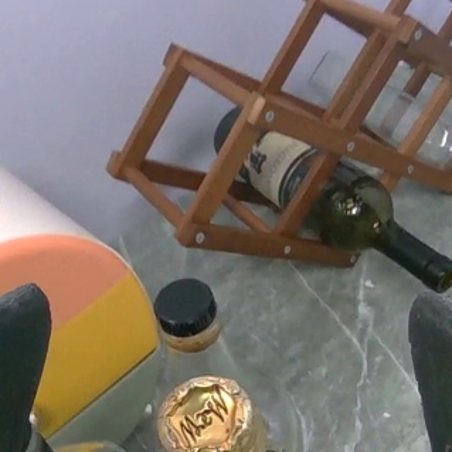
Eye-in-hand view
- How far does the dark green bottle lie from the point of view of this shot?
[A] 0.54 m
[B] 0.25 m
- [A] 0.54 m
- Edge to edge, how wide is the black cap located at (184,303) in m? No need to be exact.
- 0.03 m
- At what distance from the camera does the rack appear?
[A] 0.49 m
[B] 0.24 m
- [A] 0.49 m
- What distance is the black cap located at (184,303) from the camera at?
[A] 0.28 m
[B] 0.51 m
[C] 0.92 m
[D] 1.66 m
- [A] 0.28 m
